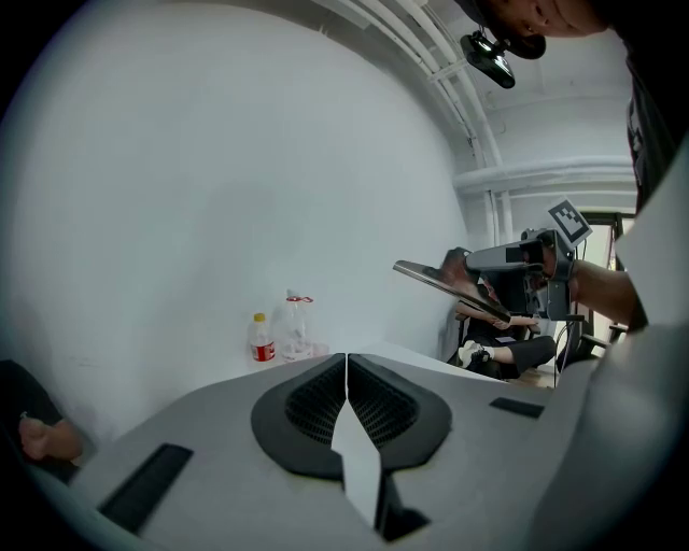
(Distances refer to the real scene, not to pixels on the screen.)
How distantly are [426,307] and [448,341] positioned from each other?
31.92 inches

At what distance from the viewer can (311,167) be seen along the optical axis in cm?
47.6

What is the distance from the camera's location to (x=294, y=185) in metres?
0.445

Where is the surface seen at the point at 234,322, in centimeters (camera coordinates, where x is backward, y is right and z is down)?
(-36.0, -28.8, 12.5)

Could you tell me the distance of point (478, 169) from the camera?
146.2 cm

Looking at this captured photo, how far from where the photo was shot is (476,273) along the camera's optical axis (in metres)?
0.194

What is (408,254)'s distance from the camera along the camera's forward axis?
854 millimetres

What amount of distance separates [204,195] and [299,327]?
16.02 inches

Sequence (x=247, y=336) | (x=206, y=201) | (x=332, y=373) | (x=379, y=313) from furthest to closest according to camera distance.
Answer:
(x=379, y=313), (x=247, y=336), (x=206, y=201), (x=332, y=373)

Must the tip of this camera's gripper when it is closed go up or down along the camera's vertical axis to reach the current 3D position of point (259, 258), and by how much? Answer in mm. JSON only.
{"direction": "up", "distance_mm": 93}

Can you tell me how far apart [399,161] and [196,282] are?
41.62 inches

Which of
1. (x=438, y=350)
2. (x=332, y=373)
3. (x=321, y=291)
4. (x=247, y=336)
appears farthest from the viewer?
(x=438, y=350)

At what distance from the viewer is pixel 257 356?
1.188ft

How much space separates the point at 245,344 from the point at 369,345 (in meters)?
0.488

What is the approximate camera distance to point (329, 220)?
53.2cm

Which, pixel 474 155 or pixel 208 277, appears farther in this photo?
pixel 474 155

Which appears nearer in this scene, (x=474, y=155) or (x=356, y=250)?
(x=356, y=250)

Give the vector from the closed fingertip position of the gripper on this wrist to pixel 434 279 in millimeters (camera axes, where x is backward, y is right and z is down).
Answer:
(-103, 116, -46)

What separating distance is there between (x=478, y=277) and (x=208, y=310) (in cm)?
54.3

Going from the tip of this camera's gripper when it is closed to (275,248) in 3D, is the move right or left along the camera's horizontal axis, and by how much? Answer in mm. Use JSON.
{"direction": "left", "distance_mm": 205}

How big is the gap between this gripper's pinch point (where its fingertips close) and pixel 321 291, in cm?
42.3

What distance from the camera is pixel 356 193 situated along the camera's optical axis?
604 mm

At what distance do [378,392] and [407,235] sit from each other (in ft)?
2.868

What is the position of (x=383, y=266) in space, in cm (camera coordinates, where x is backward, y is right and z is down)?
(-71.9, 16.8, -3.3)

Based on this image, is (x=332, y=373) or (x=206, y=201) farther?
(x=206, y=201)

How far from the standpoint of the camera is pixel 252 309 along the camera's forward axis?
0.389 metres

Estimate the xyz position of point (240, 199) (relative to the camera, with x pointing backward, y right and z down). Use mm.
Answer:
(-356, -273, -192)
